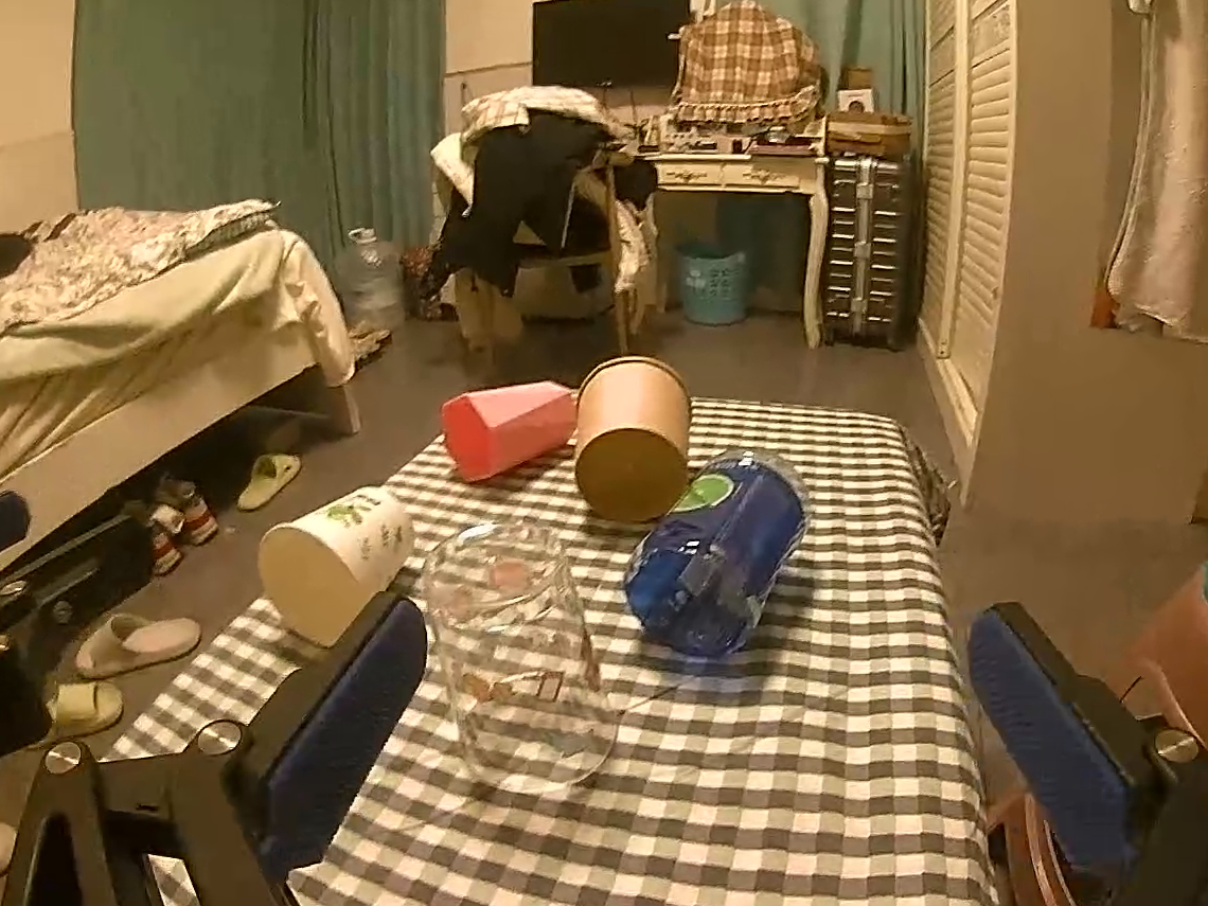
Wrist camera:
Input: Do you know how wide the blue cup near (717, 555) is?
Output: roughly 6.3 centimetres
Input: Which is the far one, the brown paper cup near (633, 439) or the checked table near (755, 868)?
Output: the brown paper cup
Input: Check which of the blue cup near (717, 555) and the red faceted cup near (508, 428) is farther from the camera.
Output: the red faceted cup
